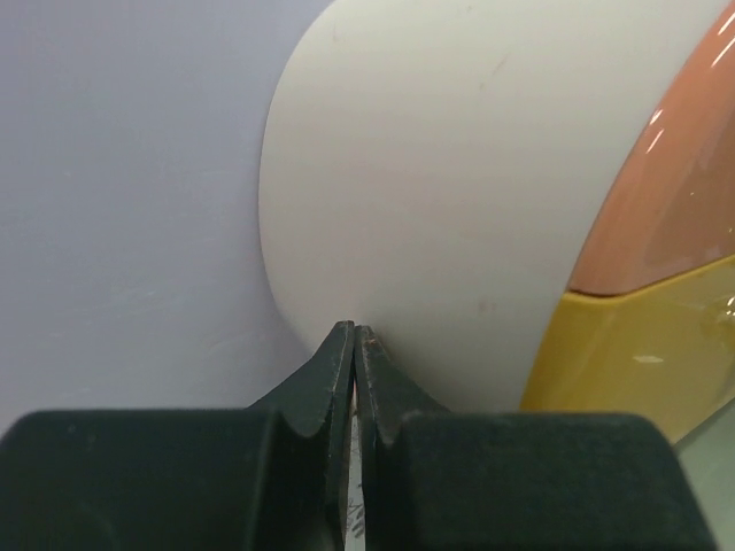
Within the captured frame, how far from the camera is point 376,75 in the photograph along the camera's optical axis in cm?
13.9

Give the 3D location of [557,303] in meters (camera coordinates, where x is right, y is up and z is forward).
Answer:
(0.043, -0.005, 0.097)

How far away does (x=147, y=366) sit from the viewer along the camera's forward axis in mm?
225

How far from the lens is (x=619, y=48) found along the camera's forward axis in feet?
0.286

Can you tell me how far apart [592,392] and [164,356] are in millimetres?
196

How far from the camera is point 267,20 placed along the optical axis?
17.7cm

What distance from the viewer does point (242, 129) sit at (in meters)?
0.197

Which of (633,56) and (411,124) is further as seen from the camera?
(411,124)

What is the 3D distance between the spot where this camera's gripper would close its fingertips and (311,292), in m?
0.036

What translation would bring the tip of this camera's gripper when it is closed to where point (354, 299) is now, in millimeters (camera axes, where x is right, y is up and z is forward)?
(0, 12, 3)

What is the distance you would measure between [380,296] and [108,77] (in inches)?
4.82

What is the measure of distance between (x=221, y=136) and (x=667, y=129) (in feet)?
0.538

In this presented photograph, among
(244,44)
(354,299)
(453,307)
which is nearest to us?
(453,307)

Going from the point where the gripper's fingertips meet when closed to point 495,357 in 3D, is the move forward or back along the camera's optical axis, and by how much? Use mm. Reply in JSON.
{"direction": "back", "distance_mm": 40}

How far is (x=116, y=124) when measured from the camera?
0.544 ft

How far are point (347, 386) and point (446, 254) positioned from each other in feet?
0.146

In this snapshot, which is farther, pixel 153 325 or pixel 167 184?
pixel 153 325

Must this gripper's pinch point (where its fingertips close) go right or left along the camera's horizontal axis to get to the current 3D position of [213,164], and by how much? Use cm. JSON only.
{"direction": "left", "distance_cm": 6.3}

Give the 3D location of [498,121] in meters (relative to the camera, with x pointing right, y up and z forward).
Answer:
(0.033, 0.037, 0.105)

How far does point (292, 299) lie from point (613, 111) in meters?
0.142

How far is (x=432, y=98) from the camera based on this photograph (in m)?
0.120

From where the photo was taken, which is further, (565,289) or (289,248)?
(289,248)

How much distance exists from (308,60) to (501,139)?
103 millimetres

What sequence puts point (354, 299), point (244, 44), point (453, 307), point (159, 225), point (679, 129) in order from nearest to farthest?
1. point (679, 129)
2. point (453, 307)
3. point (354, 299)
4. point (244, 44)
5. point (159, 225)

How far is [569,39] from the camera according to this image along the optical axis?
3.73 inches

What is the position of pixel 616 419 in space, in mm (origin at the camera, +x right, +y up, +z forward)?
(20, -11, 34)

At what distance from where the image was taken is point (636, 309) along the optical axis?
101 millimetres
